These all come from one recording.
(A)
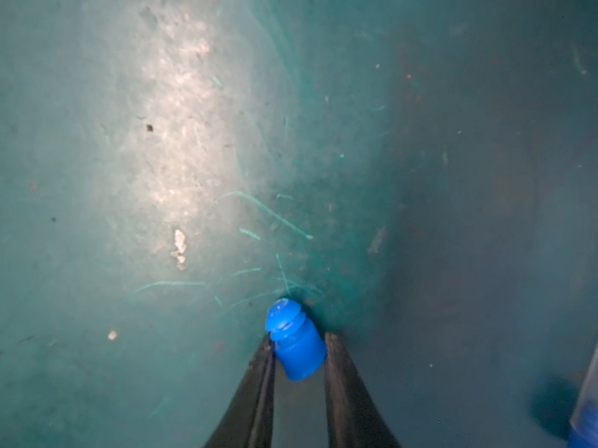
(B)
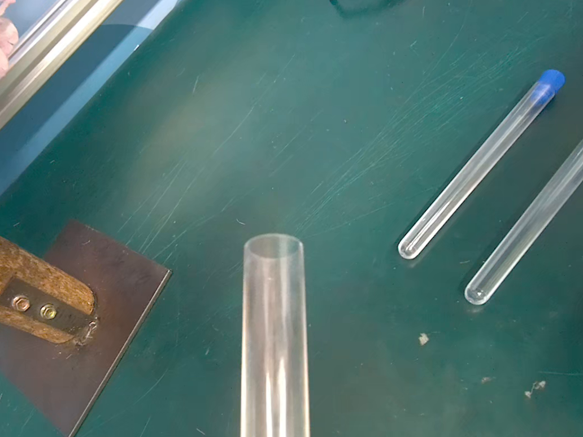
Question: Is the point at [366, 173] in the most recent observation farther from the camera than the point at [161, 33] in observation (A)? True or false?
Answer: true

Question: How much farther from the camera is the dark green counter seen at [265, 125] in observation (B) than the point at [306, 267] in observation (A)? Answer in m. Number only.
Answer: 0.251

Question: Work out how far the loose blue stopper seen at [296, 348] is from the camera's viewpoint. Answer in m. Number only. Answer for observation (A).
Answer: 0.088

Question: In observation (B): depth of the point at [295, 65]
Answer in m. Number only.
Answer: 0.369

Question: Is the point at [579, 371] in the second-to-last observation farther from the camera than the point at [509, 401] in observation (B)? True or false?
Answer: false

